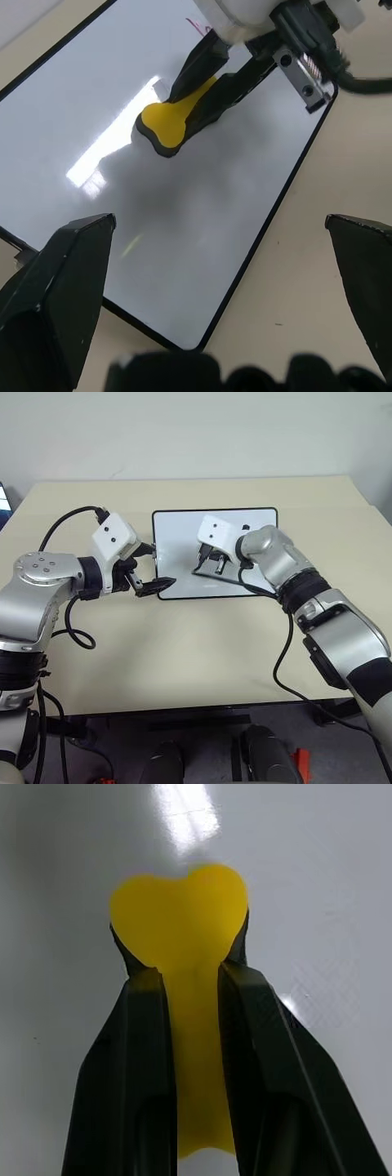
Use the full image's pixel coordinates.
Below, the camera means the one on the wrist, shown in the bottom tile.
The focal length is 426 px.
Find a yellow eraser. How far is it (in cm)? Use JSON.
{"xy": [181, 914], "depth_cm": 10.1}
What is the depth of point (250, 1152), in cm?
7.1
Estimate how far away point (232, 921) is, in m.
0.102
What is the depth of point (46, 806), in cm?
11.9
